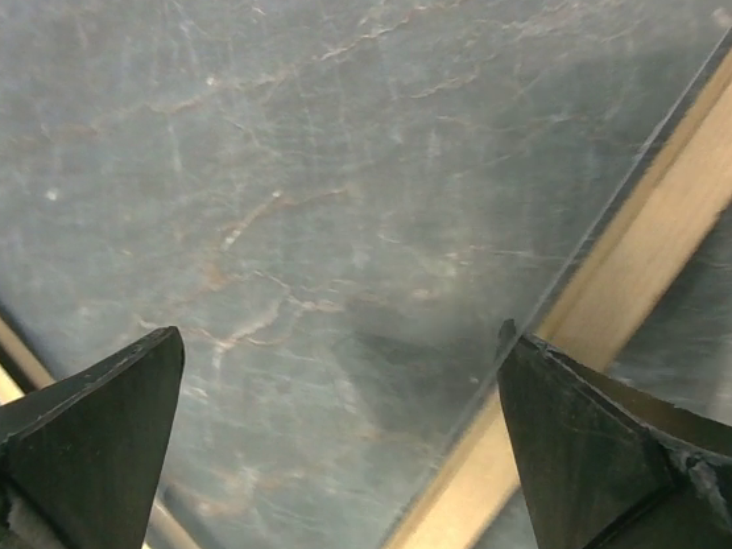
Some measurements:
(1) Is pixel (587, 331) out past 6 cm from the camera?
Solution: yes
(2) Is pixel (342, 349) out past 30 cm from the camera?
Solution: no
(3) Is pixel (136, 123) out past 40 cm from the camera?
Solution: no
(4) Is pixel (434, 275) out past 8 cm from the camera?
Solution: yes
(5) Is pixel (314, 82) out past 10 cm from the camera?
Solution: yes
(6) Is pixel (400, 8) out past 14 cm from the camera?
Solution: yes
